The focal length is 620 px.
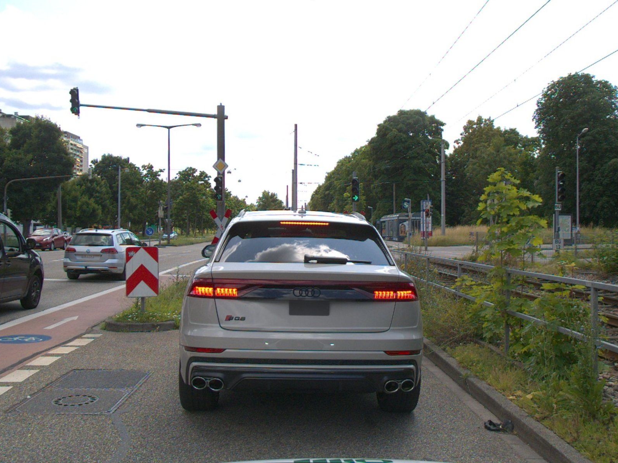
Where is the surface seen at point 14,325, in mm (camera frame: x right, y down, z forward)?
(-4595, 1394, 9761)

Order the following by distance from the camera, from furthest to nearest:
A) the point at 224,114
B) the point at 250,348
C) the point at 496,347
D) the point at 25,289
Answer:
1. the point at 224,114
2. the point at 25,289
3. the point at 496,347
4. the point at 250,348

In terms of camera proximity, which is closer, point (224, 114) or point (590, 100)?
point (224, 114)

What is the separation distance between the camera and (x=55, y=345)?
8.08m

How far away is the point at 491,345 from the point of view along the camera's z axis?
7.16m

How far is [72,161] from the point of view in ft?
195

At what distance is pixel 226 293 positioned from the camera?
15.0 feet

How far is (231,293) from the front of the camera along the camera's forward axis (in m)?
4.58

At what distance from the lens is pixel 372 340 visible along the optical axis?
4465 mm

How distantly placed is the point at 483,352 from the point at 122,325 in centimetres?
539

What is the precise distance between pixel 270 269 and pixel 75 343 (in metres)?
5.74

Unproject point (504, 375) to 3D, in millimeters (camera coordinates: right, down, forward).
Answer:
(1857, 1302, 5929)

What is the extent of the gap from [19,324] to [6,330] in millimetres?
688

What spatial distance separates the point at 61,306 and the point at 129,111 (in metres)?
11.4

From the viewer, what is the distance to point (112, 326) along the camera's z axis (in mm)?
9468

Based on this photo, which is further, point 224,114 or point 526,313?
point 224,114

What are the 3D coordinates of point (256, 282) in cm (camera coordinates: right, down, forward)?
(-38, 35, 455)

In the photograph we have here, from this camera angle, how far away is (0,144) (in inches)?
2324

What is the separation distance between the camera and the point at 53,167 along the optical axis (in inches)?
2333

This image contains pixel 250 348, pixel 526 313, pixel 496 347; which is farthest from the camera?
pixel 496 347

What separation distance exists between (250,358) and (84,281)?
1509 centimetres

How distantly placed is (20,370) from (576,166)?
69962 millimetres

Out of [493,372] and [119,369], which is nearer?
[493,372]
